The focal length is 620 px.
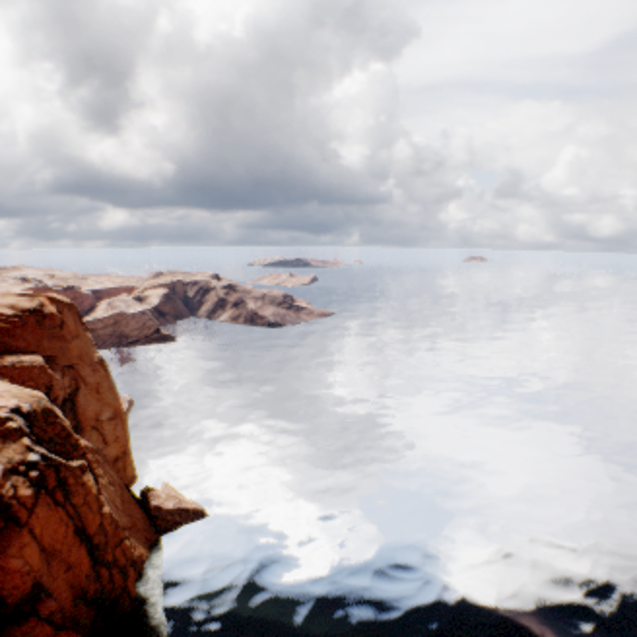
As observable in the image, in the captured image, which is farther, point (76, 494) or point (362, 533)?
point (362, 533)

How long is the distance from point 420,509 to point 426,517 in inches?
62.7

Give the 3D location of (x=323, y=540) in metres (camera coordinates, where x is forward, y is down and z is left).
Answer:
(50.80, 19.20, -0.44)

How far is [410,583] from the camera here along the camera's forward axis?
146 ft

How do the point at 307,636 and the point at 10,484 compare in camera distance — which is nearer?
the point at 10,484

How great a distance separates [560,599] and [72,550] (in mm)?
33384

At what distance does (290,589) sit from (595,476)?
37536 mm

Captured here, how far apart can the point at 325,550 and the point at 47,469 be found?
24.0m

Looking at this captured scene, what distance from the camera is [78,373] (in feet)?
189

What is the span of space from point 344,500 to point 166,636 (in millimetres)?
23712

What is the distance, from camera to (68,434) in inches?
1565

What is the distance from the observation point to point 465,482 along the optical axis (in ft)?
205

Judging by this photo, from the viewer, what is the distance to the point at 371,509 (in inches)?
2224

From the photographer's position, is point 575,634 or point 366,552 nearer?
point 575,634

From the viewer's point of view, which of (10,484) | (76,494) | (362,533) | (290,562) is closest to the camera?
(10,484)

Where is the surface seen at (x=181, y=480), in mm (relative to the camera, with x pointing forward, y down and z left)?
(63114, 17263, 14168)

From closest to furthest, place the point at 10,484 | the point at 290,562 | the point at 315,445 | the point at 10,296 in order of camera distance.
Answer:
the point at 10,484 < the point at 290,562 < the point at 10,296 < the point at 315,445

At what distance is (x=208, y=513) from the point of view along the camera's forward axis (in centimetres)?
5574

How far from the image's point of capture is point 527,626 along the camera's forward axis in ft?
129

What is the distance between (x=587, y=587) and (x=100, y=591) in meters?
34.6

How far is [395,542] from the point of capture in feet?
165

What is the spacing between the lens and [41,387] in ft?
165

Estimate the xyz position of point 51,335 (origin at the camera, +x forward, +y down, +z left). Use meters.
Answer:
(55.23, 1.93, 23.39)
